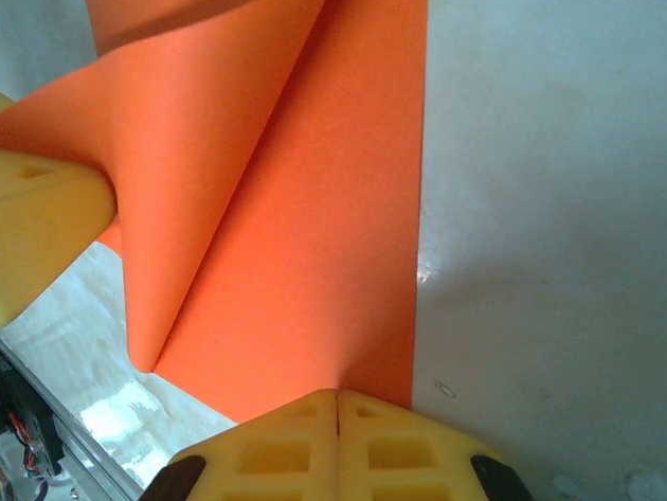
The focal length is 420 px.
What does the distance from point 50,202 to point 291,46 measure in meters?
0.064

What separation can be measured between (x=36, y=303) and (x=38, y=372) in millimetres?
90

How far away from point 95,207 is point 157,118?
0.042 meters

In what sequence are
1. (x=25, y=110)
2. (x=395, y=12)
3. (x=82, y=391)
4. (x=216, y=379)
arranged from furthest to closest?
(x=82, y=391) > (x=216, y=379) > (x=25, y=110) > (x=395, y=12)

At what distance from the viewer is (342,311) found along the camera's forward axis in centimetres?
8.4

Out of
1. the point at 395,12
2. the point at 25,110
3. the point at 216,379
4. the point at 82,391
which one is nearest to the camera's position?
the point at 395,12

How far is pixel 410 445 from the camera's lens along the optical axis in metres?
0.071

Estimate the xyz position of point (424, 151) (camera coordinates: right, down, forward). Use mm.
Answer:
(14, -15, 63)

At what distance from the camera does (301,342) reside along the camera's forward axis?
95 millimetres

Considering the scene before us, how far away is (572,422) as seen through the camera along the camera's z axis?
0.061m

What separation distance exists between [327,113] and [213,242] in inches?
1.86

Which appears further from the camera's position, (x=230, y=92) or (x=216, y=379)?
(x=216, y=379)

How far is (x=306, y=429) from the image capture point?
0.072 metres

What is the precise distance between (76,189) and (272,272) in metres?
0.048

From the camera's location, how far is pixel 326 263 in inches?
3.23

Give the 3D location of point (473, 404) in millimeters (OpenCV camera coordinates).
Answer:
(24, 26, 71)

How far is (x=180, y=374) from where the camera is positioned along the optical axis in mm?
138

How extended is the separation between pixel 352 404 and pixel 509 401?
0.030 metres

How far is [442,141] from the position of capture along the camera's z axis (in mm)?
61

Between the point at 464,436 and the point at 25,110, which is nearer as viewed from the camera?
the point at 464,436

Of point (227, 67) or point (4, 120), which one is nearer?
point (227, 67)

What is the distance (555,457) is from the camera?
0.064 meters

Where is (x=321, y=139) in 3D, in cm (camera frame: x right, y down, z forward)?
(-0.2, -2.0, 7.3)
